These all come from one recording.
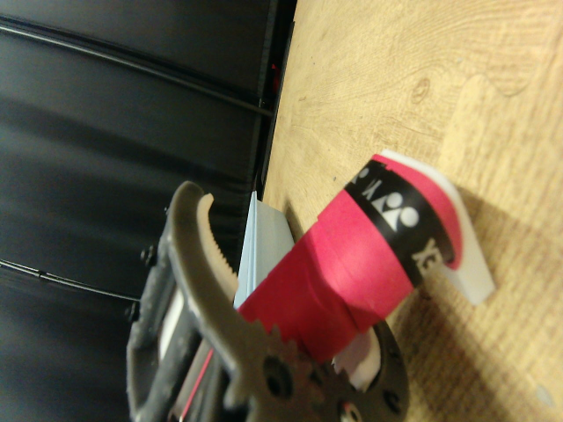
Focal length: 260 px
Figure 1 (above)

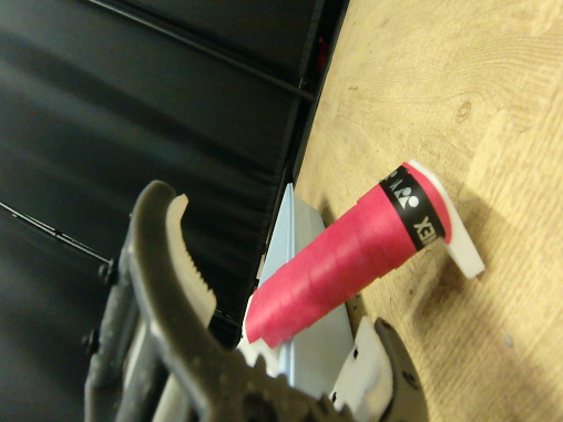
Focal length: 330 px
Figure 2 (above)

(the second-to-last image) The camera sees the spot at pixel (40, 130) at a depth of 21in.
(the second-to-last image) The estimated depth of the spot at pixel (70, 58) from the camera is 19in.
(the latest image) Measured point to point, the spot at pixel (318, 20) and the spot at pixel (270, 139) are 8in apart.
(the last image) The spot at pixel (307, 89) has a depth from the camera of 23in.
